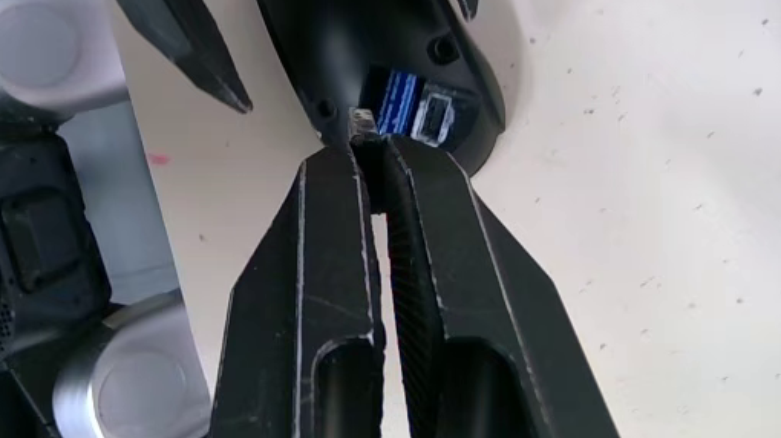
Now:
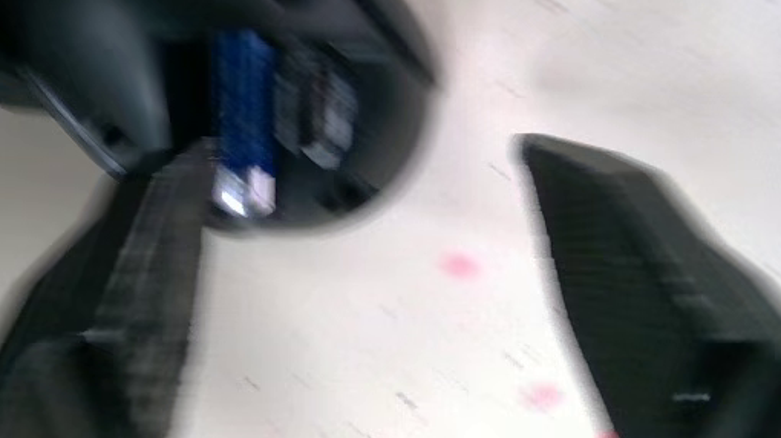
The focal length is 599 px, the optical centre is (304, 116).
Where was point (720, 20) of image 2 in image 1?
[711, 151]
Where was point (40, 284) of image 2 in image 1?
on the gripper
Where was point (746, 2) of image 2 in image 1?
[729, 144]
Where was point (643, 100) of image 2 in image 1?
[655, 187]
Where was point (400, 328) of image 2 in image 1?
hidden
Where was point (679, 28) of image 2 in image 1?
[685, 149]
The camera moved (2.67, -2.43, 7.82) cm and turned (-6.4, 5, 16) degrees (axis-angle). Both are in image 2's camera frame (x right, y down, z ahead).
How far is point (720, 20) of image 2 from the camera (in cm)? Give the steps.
In image 1: (711, 151)
Lens distortion: too large to triangulate
Estimated depth ≈ 10.8 cm
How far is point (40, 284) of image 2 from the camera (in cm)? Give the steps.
In image 1: it moves with the camera, so can't triangulate
Estimated depth ≈ 6.5 cm
